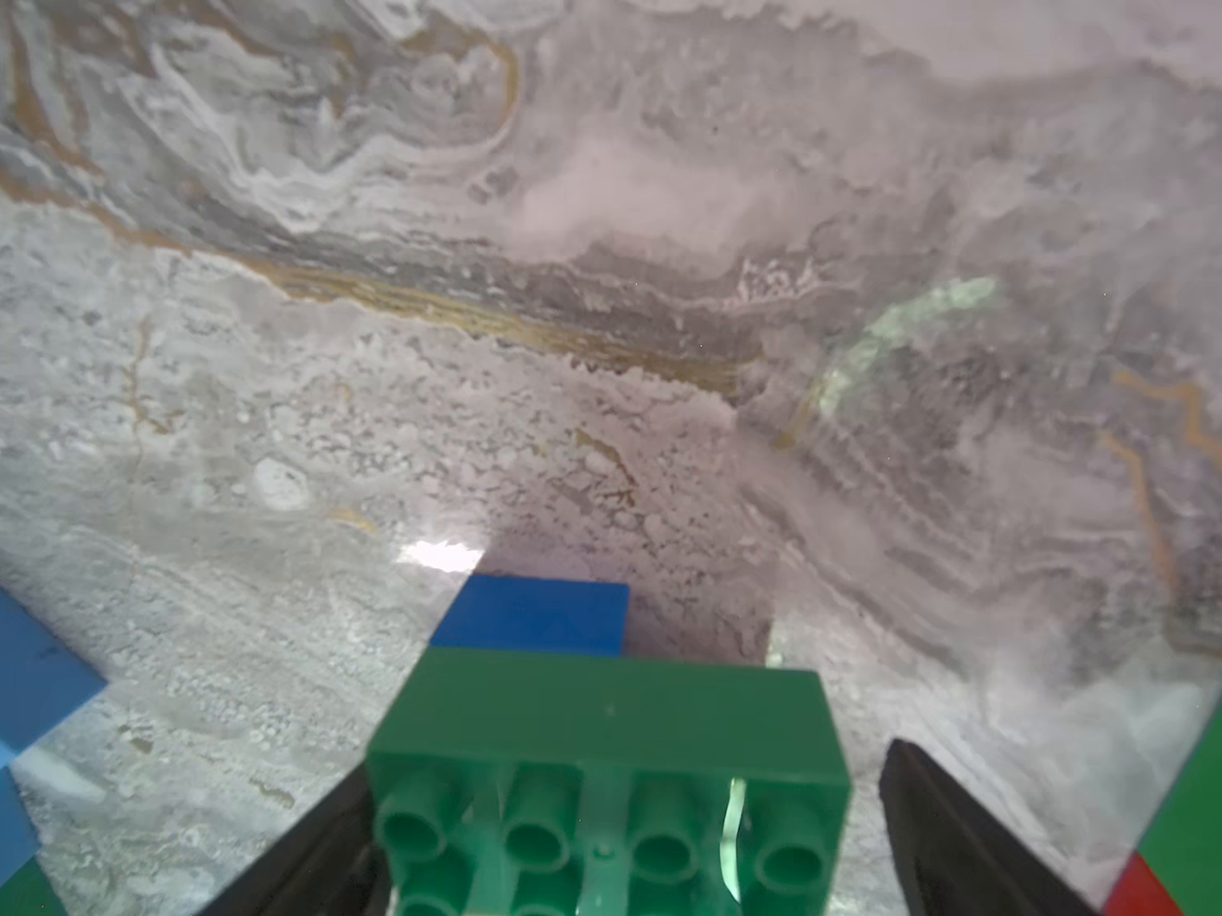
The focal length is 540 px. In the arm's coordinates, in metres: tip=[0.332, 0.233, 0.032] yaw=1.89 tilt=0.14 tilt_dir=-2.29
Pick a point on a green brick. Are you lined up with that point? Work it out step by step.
Green brick: at (603, 720)
Where the gripper would land: (644, 775)
Gap right in the image ~ -0.005 m
Gap up in the image ~ 0.024 m
Image right, in the arm's axes = (cos(yaw), sin(yaw)) = (cos(1.89), sin(1.89)) = (-0.314, 0.949)
Image up, in the arm's axes = (-sin(yaw), cos(yaw)) = (-0.949, -0.314)
Move = gap right * image right + gap up * image up = -0.005 * (-0.314, 0.949) + 0.024 * (-0.949, -0.314) = (-0.021, -0.012) m
Goal = tip + move = (0.332, 0.233) + (-0.021, -0.012) = (0.311, 0.221) m
Distance to move = sqrt((-0.021)**2 + (-0.012)**2) = 0.024 m
Lined up (within 0.02 m)? 0.024 >= 0.02, so no
